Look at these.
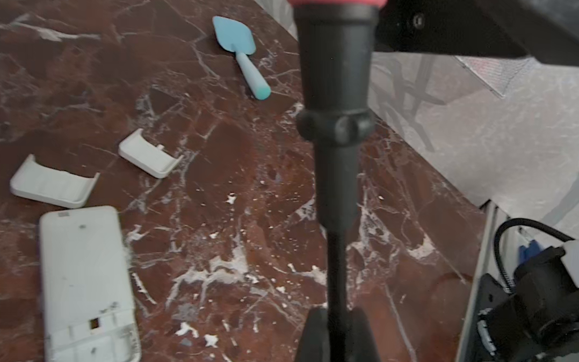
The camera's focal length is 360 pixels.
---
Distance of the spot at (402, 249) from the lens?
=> 0.513 m
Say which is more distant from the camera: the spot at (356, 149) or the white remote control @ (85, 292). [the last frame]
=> the white remote control @ (85, 292)
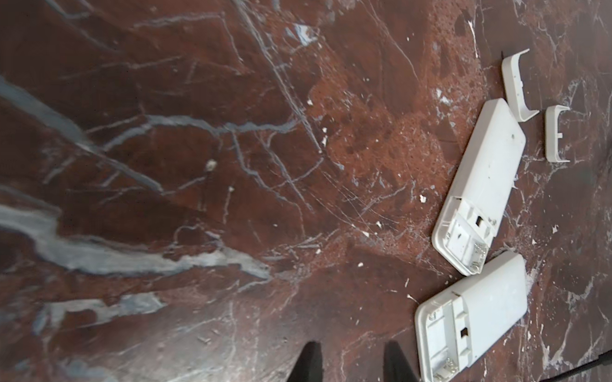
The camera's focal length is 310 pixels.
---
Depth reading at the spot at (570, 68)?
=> 0.317 m
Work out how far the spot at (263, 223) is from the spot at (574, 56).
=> 0.411 m
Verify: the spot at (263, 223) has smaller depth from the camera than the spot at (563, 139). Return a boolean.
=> true
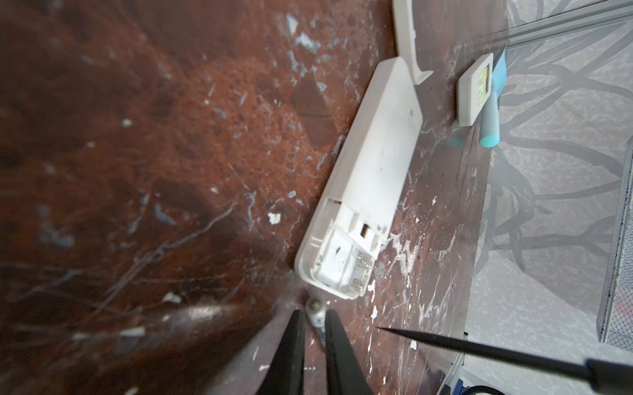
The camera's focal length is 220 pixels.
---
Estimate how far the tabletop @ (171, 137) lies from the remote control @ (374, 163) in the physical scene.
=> 0.086 m
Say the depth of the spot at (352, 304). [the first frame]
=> 0.425 m
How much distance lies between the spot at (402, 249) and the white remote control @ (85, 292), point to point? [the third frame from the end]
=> 0.371 m
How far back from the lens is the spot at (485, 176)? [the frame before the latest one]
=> 0.212 m
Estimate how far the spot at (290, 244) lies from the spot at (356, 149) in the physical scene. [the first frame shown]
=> 0.378 m
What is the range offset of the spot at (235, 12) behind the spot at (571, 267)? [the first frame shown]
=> 0.353 m
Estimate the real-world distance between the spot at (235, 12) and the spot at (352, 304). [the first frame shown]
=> 0.563 m
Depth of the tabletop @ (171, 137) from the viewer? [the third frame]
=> 0.064 m
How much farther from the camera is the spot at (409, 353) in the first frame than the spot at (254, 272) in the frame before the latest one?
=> 0.263 m
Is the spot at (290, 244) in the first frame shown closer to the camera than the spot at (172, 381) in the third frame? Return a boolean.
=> false
